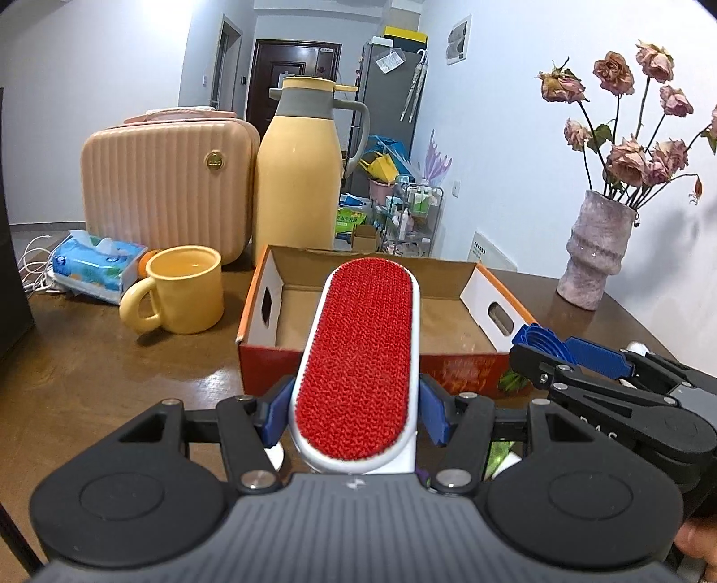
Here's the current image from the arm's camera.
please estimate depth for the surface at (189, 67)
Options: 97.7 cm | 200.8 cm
200.8 cm
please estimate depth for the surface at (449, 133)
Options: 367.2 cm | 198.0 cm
198.0 cm
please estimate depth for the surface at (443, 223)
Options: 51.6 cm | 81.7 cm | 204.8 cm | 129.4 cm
204.8 cm
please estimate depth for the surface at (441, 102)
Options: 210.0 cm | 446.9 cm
210.0 cm
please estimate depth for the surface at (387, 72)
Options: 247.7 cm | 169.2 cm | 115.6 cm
247.7 cm
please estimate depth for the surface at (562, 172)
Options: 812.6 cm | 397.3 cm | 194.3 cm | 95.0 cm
95.0 cm
